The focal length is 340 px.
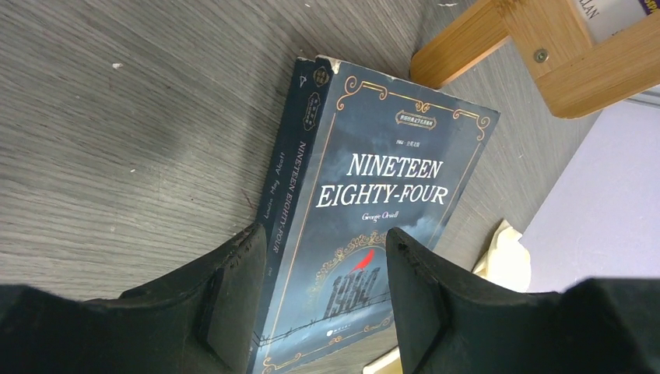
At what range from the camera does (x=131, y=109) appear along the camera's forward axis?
0.459ft

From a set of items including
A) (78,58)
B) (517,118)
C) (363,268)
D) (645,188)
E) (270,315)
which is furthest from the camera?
(645,188)

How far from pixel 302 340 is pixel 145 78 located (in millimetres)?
190

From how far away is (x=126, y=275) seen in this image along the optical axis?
171 mm

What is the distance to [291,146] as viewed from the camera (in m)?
0.183

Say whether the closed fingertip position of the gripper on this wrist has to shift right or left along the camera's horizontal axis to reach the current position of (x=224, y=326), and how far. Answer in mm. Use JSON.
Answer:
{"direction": "left", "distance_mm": 26}

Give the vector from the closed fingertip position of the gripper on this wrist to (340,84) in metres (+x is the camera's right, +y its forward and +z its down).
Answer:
(0.007, 0.009, -0.067)

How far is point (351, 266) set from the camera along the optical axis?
0.234 m

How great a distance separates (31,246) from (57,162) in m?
0.038

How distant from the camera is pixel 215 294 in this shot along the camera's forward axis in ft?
0.269

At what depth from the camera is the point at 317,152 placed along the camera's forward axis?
0.168m

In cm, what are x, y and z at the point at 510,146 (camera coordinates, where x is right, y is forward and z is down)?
(24.8, 45.9, -5.8)

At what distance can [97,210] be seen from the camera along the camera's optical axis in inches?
5.85

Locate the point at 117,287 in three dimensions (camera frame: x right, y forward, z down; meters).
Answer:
(-0.109, 0.171, 0.050)

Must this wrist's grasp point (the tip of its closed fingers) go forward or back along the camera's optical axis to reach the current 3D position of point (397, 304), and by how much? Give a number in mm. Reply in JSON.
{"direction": "back", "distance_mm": 30}

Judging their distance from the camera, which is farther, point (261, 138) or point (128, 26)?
point (261, 138)

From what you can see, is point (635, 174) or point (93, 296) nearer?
point (93, 296)

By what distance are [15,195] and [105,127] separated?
0.040 metres

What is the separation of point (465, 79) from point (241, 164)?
22.6cm

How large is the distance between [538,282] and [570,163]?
28.7cm

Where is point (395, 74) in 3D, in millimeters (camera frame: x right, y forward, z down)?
(47, 240, -82)

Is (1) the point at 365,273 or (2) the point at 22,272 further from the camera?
(1) the point at 365,273

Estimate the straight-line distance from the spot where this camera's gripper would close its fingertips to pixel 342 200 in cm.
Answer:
4.9

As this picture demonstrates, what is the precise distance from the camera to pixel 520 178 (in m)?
0.560

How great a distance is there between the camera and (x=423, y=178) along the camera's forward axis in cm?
23.7

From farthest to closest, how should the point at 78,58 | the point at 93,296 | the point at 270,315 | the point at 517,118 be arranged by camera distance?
the point at 517,118 → the point at 270,315 → the point at 93,296 → the point at 78,58

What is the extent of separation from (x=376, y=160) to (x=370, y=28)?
0.271 ft
